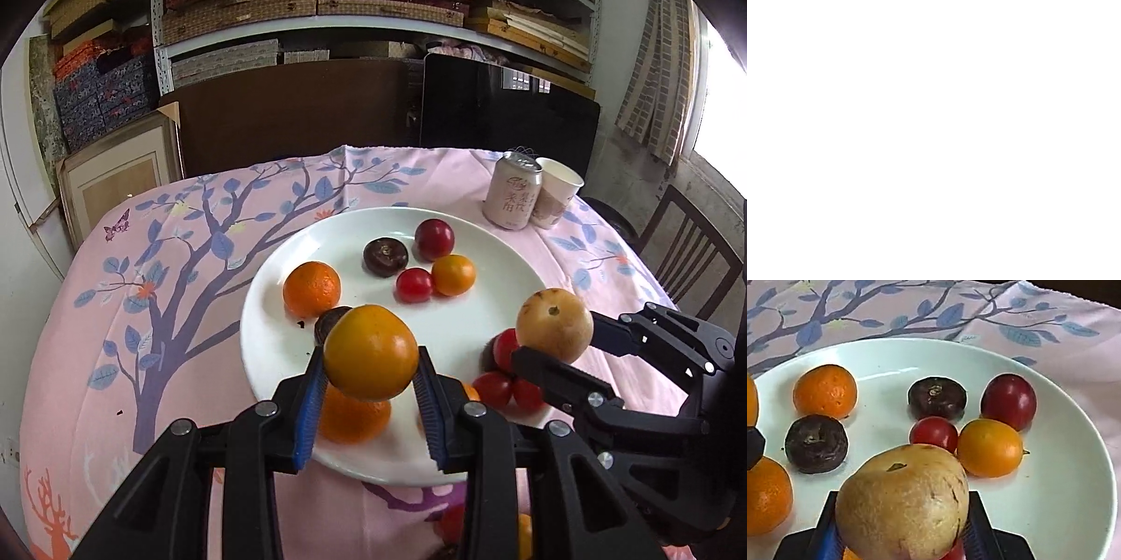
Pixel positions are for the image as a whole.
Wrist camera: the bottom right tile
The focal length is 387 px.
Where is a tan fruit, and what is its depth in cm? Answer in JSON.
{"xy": [903, 508], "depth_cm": 10.6}
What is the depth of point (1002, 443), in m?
0.220
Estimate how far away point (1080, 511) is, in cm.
19.6
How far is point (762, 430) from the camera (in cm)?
26.3
